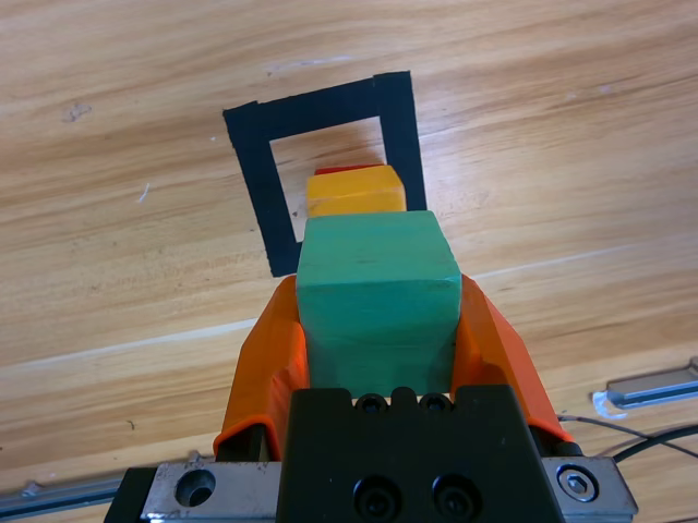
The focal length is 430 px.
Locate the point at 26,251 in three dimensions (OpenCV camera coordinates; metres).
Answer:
(-0.195, -0.008, 0.258)

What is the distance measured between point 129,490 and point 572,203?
267 mm

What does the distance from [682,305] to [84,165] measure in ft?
1.298

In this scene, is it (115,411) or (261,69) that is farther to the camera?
(115,411)

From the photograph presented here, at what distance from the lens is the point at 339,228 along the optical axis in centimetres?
14.1

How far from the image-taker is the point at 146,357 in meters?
0.295

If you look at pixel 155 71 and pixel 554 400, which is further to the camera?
pixel 554 400

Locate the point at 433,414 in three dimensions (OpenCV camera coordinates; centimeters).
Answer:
(1.6, 2.8, 7.9)

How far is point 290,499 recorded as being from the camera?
0.212 ft

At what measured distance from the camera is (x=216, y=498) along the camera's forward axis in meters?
0.075

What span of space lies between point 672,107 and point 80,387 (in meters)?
0.418

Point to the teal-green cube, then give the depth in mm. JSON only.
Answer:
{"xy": [375, 301], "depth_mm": 119}

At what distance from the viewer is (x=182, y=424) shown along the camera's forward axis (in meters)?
0.322

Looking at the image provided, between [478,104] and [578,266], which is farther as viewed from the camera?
[578,266]

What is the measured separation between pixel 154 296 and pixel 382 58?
0.653 ft

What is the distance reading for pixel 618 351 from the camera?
0.312 metres

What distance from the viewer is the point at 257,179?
24.6 cm

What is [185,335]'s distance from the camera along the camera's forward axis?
288 mm
